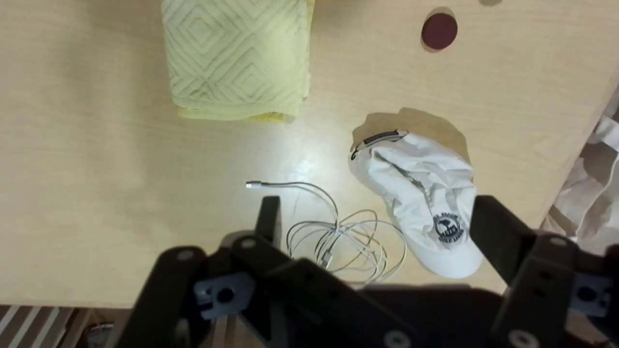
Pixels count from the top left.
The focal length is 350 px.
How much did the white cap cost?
Can't tell from the photo.
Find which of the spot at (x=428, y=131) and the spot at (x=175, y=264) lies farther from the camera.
the spot at (x=428, y=131)
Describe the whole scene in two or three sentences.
A light wooden table holds a folded pale yellow cloth, a small dark red round object, a white cap with a dark emblem and a loosely coiled white cable. Black gripper parts reach in from the bottom of the view. Some whitish fabric is partly visible beyond the table at the right edge.
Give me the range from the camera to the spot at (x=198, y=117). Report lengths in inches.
17.8 in
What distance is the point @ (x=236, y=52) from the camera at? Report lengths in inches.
15.8 in
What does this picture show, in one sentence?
It shows a black gripper over a light wooden table with several everyday items lying on it.
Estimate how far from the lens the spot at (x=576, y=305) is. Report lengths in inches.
4.5 in
